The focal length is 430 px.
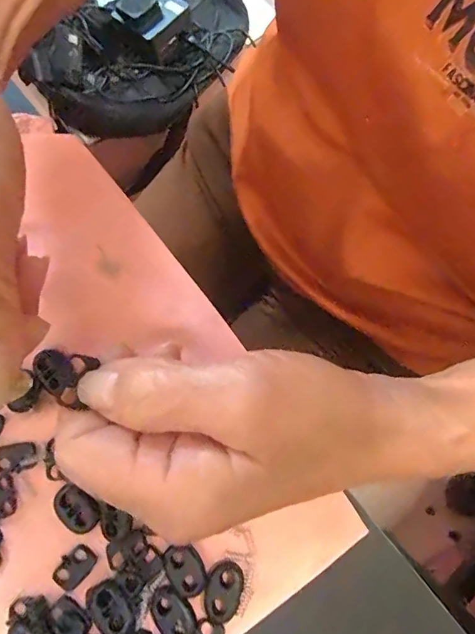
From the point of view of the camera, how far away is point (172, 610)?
0.580ft

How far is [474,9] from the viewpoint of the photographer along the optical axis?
168 millimetres

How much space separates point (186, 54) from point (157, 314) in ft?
1.588

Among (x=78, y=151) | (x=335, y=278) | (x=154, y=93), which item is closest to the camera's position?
(x=78, y=151)

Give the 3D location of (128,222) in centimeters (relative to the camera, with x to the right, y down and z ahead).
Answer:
(-5.5, -4.8, 21.6)

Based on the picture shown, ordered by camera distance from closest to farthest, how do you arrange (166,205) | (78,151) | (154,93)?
(78,151)
(166,205)
(154,93)

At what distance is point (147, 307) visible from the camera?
205 mm

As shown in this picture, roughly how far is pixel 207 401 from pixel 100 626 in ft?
0.402

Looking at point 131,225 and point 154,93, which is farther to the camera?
point 154,93

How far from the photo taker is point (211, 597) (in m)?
0.177

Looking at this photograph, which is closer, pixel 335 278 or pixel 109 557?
pixel 109 557

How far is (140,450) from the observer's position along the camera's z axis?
12.8cm

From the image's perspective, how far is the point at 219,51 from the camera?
0.555 metres

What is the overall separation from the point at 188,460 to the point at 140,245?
12.4cm

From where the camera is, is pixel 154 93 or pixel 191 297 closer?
pixel 191 297

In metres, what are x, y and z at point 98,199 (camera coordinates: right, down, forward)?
(-0.070, -0.060, 0.216)

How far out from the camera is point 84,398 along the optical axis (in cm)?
13.9

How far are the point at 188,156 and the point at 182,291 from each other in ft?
0.822

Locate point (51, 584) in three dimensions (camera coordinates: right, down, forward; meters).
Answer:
(-0.078, 0.113, 0.182)

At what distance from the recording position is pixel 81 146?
215mm

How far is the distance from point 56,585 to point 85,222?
0.539ft

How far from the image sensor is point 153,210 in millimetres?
413
